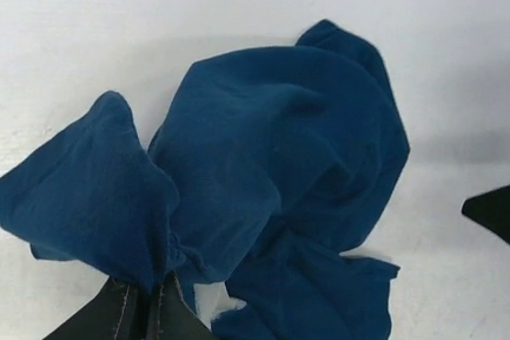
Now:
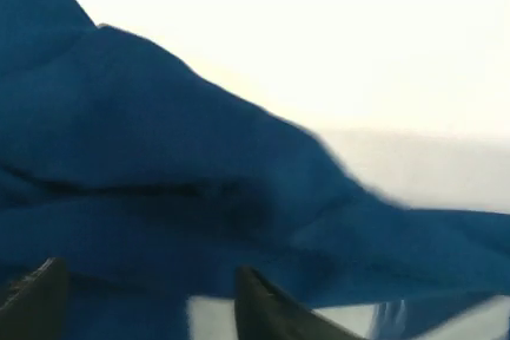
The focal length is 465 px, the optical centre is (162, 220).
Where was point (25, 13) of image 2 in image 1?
out of view
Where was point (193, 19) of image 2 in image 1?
out of view
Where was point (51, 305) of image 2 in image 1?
on the gripper
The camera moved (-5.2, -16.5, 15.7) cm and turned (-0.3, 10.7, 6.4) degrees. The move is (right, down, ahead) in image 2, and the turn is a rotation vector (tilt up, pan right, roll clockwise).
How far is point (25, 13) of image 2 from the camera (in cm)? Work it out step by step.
Match in image 1: out of view, so can't triangulate
Depth ≈ 18.3 cm
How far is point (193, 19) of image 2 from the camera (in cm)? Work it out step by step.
Match in image 1: out of view, so can't triangulate
Depth ≈ 21.5 cm
